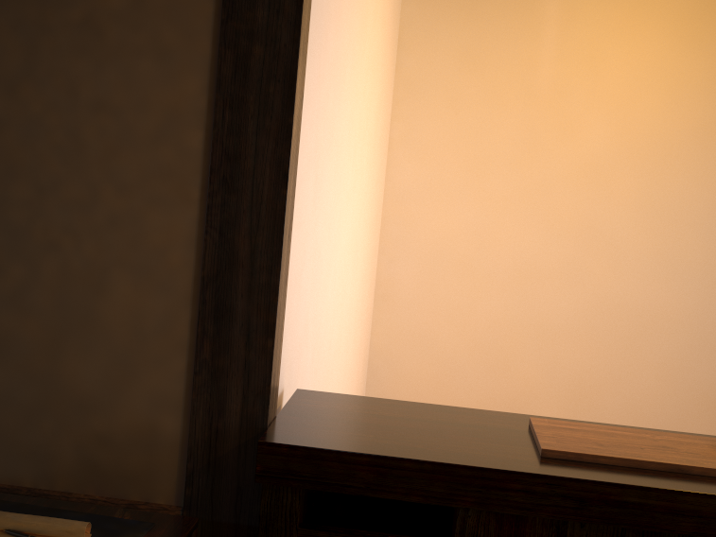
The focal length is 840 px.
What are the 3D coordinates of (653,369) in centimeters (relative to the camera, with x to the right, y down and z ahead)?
(188, 64, 533)

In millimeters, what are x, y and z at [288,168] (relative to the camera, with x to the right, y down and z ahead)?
(-155, -224, 1881)

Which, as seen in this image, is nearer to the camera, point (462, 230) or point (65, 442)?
point (65, 442)

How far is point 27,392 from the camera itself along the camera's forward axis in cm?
201

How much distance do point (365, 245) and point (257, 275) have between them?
8.37 feet

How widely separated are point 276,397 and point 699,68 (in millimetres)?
4176

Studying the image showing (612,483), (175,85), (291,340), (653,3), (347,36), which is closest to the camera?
(612,483)

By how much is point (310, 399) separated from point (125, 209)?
2.27 ft

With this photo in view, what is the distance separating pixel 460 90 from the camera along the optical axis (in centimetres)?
529

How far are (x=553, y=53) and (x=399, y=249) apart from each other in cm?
157

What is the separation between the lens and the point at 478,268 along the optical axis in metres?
5.39

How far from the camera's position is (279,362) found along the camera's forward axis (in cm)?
201

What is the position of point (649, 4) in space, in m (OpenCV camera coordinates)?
(1.81, -1.64, 5.13)

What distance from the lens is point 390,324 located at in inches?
216

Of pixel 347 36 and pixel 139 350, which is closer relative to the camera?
pixel 139 350

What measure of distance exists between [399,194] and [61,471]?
364cm

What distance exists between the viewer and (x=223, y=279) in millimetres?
1920

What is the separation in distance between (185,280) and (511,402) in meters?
3.86

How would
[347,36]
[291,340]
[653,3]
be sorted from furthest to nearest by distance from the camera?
[653,3]
[347,36]
[291,340]

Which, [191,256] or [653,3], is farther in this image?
[653,3]

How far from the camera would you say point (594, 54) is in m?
5.19

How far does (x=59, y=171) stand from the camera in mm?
1952

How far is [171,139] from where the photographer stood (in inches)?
75.5
